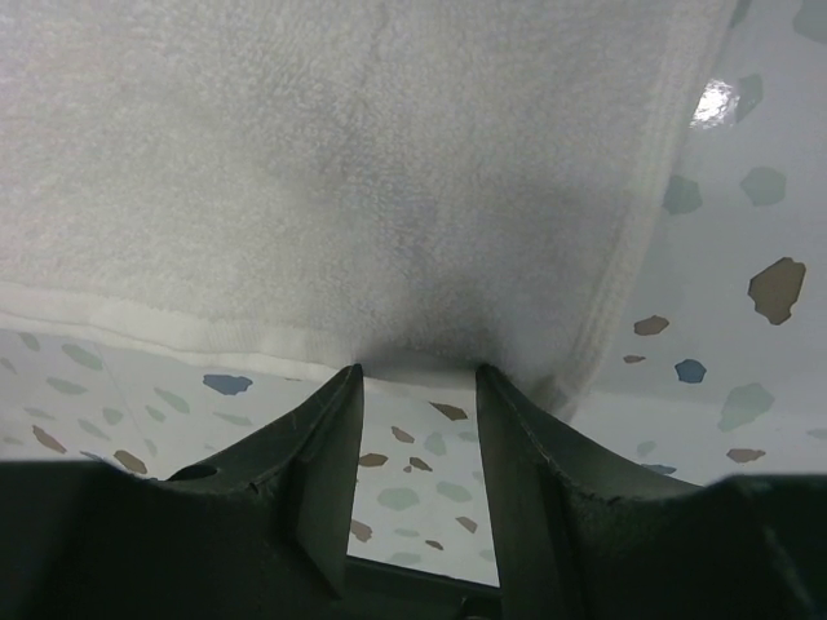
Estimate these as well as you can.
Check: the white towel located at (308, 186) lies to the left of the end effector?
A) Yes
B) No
A)
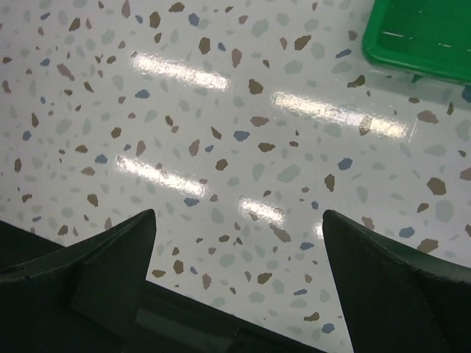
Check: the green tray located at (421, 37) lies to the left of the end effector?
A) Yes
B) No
B)
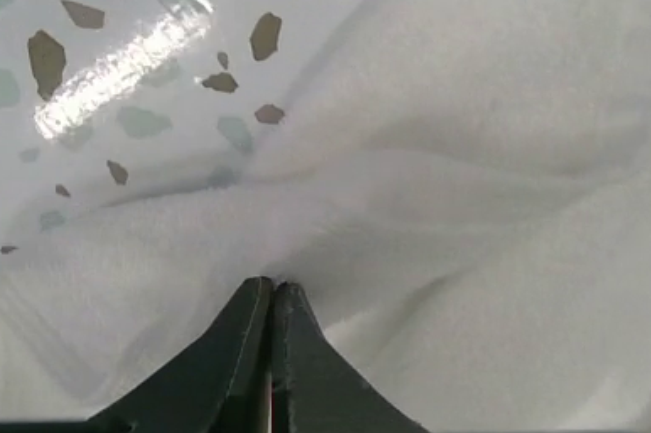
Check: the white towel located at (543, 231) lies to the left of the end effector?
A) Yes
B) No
B)
